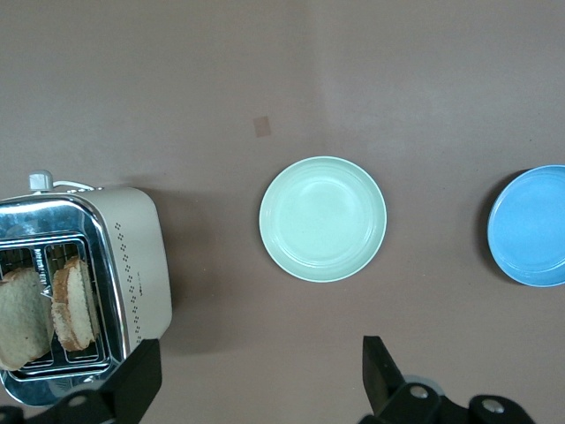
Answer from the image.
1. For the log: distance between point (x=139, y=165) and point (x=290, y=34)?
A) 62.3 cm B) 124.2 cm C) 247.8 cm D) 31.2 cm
D)
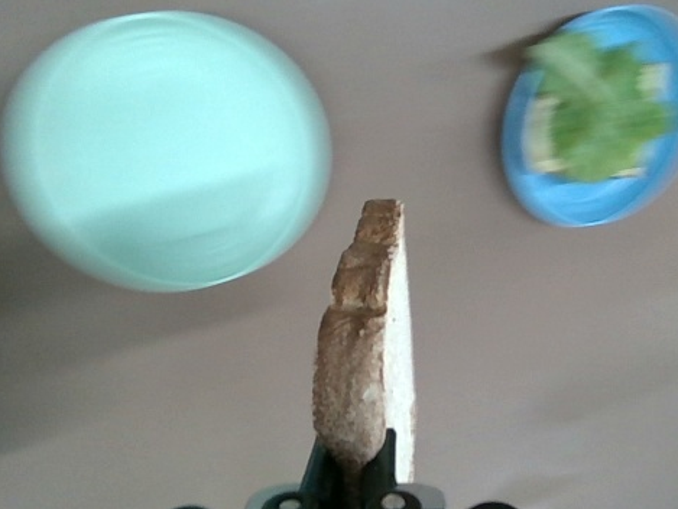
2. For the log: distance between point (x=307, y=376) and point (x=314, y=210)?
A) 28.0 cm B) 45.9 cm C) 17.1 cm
C)
